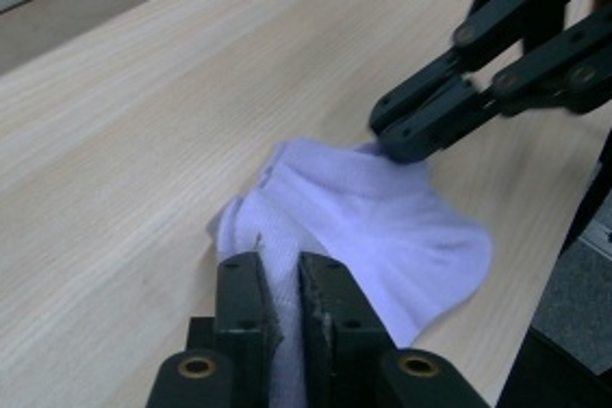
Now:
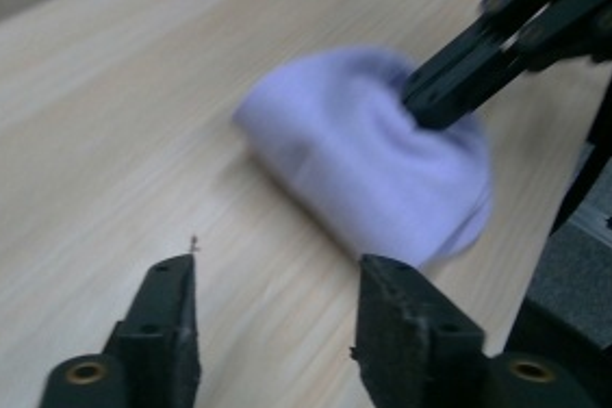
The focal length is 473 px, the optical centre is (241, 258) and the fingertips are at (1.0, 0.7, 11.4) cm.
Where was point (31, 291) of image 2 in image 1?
[50, 345]
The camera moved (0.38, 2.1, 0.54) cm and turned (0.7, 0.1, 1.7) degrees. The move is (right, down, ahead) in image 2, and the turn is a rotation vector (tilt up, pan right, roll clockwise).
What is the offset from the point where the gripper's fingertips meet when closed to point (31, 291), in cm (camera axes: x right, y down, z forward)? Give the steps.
In image 1: (50, 345)
Lens distortion: small
Corrected for the turn = (50, 345) rotated by (-0.7, -0.1, -1.7) degrees = (51, 357)
Disparity in y = 357 - 291 = 66 px
Pixels from centre = 357 - 258 = 99 px
Depth = (focal length × move down - pixels from centre × move ahead) / disparity = (473 × 2.1 - 99 × 0.54) / 66 = (993.3 - 53.46) / 66 = 939.84 / 66 = 14.2 cm
Right of the camera = (x - centre x) × depth / focal length = (31 - 241) × 14.2 / 473 = -6.3 cm
Down from the camera = (y - centre y) × depth / focal length = (291 - 258) × 14.2 / 473 = 1.0 cm
From the fingertips = (right, down, depth) - fingertips = (-6.3, 1.0, 14.2) - (1.0, 0.7, 11.4) = (-7.3, 0.3, 2.8) cm
Would the fingertips close on that exact spot? no
